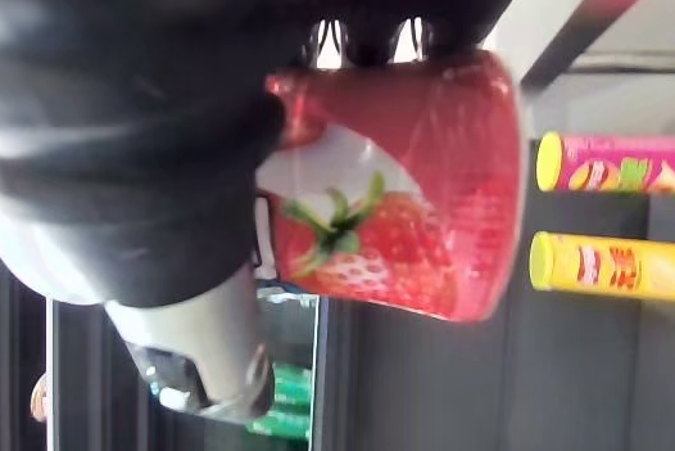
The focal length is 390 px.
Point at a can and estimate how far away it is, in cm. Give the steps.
Pixel: (593, 265)
Opposite edges: (621, 296), (626, 239)
Span in pixels = sqrt((626 - 621)**2 + (296 - 239)**2) = 57 px
Physical span ~ 6.4 cm
Depth = focal length * physical span / span in pixels = 390 * 6.4 / 57 = 43.8 cm
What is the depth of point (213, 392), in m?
0.092
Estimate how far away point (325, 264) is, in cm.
9.2
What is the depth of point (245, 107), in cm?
6.3
